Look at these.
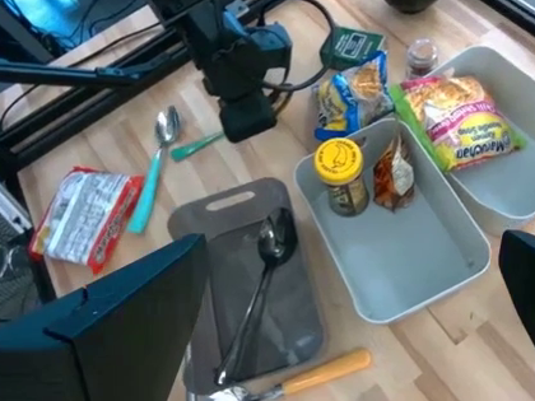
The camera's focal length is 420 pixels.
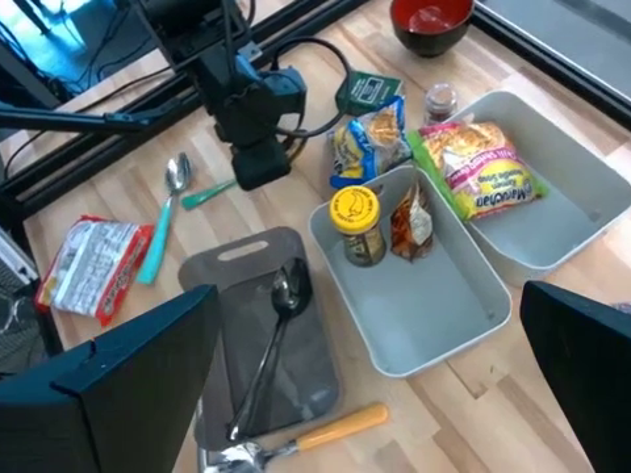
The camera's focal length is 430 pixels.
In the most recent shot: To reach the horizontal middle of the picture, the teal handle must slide right.
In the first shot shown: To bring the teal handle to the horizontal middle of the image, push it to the right.
